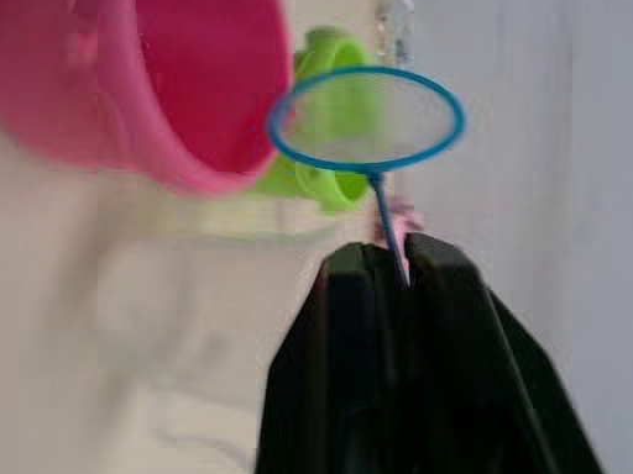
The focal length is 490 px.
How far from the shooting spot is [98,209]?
0.818ft

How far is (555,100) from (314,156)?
2.114 ft

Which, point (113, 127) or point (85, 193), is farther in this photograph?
point (85, 193)

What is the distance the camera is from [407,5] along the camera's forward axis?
2.357 feet

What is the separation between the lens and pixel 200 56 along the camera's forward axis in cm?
23.0

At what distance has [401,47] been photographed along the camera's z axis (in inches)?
28.90

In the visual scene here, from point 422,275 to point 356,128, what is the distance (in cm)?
12.8

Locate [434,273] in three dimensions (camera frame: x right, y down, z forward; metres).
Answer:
(0.017, 0.005, 0.070)

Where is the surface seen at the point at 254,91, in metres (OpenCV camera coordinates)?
(-0.029, -0.069, 0.229)

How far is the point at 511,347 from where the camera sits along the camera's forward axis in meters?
0.063

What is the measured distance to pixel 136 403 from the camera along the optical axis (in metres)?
0.278

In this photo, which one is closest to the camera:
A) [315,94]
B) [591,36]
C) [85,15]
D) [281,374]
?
[281,374]

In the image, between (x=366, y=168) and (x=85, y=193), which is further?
(x=85, y=193)

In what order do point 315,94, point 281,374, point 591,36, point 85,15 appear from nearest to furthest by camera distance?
point 281,374 → point 85,15 → point 315,94 → point 591,36

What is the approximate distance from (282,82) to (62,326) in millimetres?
158

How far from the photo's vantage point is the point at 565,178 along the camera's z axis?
70.4cm

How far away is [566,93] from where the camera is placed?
68.4 cm

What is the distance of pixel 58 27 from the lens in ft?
0.491

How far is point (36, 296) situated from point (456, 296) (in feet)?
0.718

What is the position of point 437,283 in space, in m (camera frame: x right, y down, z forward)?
(0.017, 0.007, 0.068)

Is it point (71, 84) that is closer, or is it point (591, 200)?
point (71, 84)

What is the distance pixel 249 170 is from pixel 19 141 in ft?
0.315

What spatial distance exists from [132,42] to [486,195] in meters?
0.680
